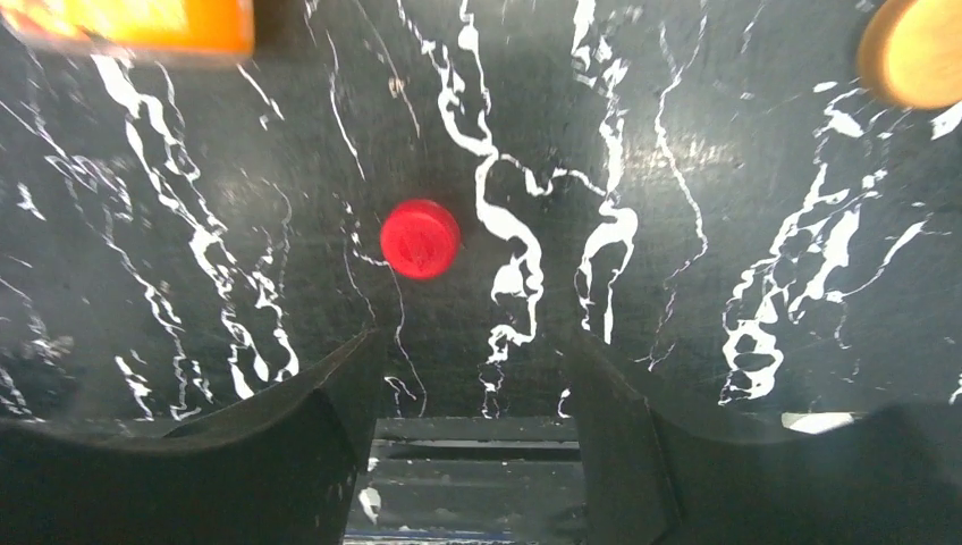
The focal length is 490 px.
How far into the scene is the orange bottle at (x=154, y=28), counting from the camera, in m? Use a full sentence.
The estimated depth of the orange bottle at (x=154, y=28) from the camera is 0.128 m.
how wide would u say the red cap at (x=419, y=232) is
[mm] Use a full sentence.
A gripper closing on the red cap at (x=419, y=232) needs an opening of about 31 mm.
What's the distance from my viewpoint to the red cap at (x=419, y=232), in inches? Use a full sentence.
Measured from the camera, the red cap at (x=419, y=232) is 7.8 in away.
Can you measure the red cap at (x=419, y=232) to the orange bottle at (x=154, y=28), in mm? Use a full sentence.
The actual distance between the red cap at (x=419, y=232) and the orange bottle at (x=154, y=28) is close to 104 mm.
